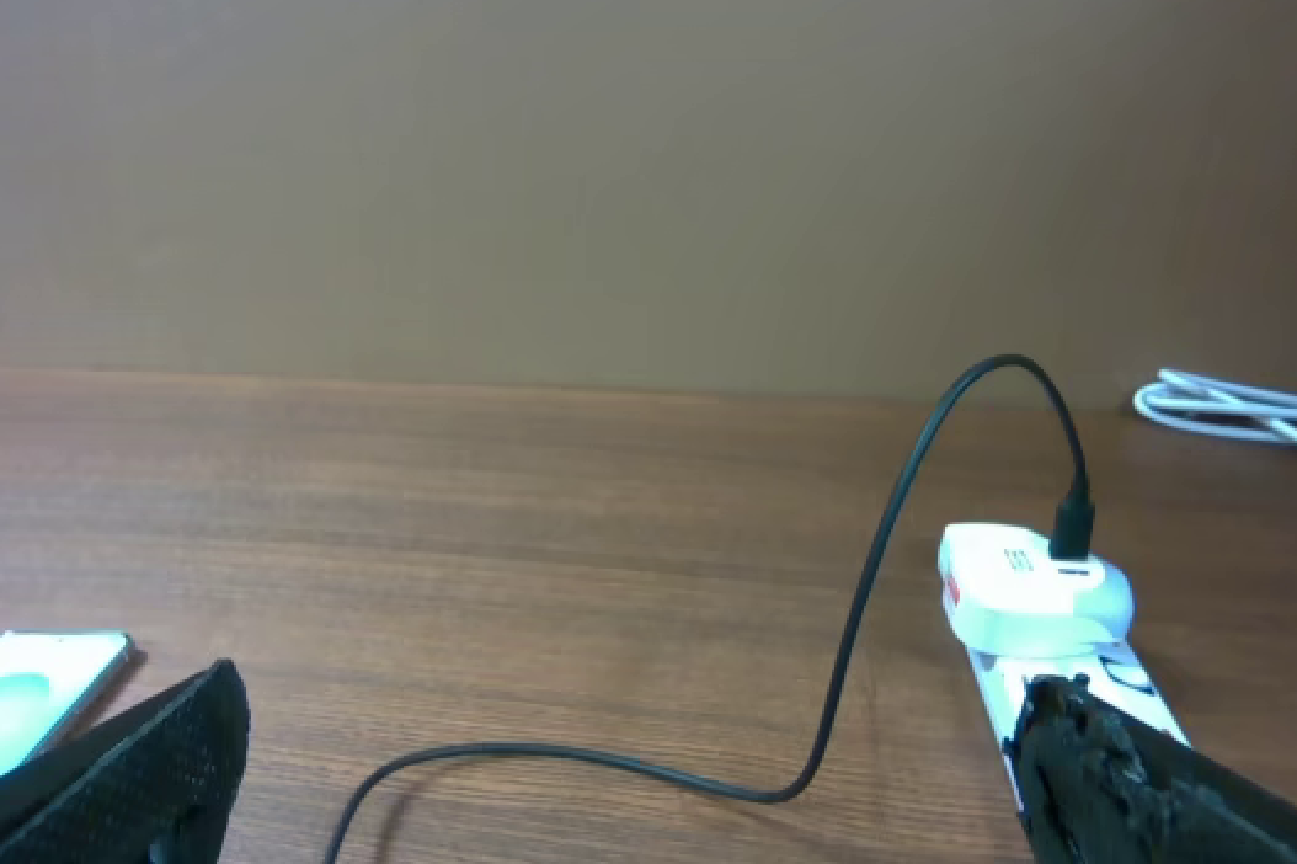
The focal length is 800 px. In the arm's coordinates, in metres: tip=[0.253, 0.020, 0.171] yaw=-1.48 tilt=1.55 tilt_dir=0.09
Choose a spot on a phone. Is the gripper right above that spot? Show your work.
Phone: at (30, 680)
Where the gripper would land: below the image
Gap right in the image ≈ -0.261 m
Gap up in the image ≈ 0.188 m
Image right, in the arm's axes = (cos(yaw), sin(yaw)) = (cos(-1.48), sin(-1.48)) = (0.091, -0.996)
Image up, in the arm's axes = (-sin(yaw), cos(yaw)) = (0.996, 0.091)
Move = gap right × image right + gap up × image up = -0.261 × (0.091, -0.996) + 0.188 × (0.996, 0.091) = (0.163, 0.277) m
Goal = tip + move = (0.253, 0.020) + (0.163, 0.277) = (0.416, 0.297) m
Length of the move = √(0.163² + 0.277²) = 0.321 m
Lined up (within 0.02 m)? 0.321 ≥ 0.02, so no
